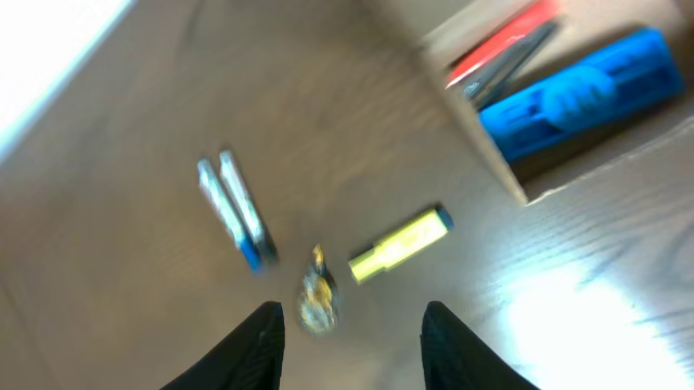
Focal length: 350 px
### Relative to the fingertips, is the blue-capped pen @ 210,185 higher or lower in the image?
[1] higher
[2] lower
1

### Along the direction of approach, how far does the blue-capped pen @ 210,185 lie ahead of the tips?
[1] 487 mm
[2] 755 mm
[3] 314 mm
3

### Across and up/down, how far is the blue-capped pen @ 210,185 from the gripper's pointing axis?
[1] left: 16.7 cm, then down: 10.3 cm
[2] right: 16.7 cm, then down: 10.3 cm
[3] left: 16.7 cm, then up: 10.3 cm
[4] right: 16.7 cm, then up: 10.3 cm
1

